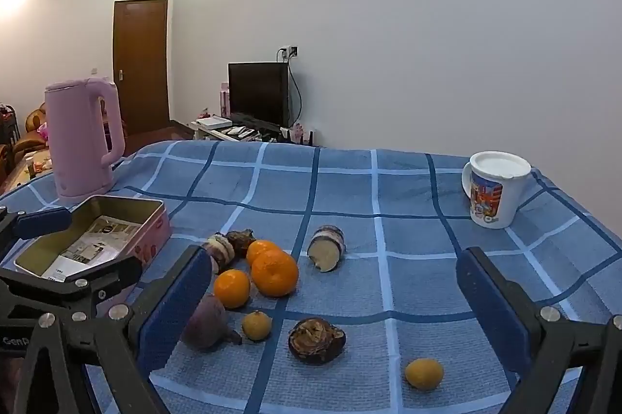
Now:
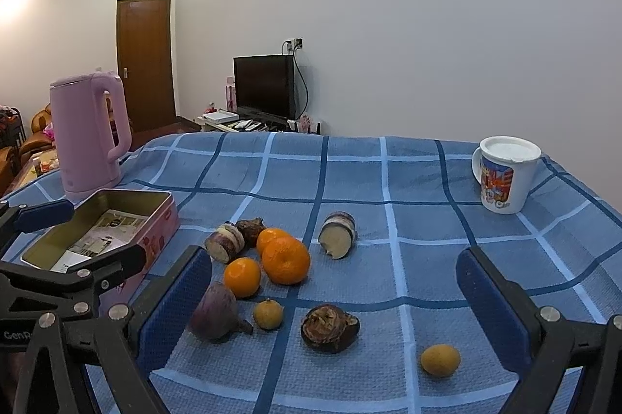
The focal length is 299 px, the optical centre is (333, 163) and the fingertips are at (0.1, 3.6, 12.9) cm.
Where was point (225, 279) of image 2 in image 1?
[215, 290]
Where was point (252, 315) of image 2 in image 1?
[241, 326]
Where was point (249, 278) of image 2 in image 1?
[238, 289]
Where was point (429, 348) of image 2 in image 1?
[413, 361]
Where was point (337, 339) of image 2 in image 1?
[324, 351]
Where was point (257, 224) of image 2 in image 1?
[247, 236]
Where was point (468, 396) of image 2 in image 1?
[450, 408]
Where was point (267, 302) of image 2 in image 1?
[256, 314]
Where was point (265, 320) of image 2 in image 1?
[254, 331]
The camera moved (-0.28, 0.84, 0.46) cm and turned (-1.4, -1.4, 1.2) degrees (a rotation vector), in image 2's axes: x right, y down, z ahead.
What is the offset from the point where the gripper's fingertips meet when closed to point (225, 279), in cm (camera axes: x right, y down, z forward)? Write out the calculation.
Same point in image 1: (215, 290)
Lens distortion: too large to triangulate
Depth ~ 25.3 cm
Right of the camera ~ -10.1 cm
Down from the camera ~ 11.0 cm
From the fingertips = (right, down, depth) - fingertips = (-10.1, 11.0, 25.3) - (0.1, 3.6, 12.9) = (-10.2, 7.4, 12.4) cm
Between the fingers? no
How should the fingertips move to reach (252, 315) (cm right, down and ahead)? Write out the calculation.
Same point in image 1: (241, 326)
Lens distortion: too large to triangulate
Depth ~ 22.3 cm
Right of the camera ~ -6.8 cm
Down from the camera ~ 13.0 cm
From the fingertips = (right, down, depth) - fingertips = (-6.8, 13.0, 22.3) - (0.1, 3.6, 12.9) = (-6.9, 9.4, 9.4) cm
Between the fingers? no
